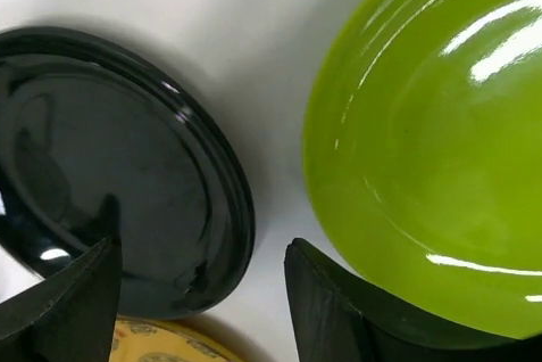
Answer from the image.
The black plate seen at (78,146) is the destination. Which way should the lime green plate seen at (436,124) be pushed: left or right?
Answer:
left
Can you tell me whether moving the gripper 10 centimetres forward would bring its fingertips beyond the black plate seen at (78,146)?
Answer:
yes
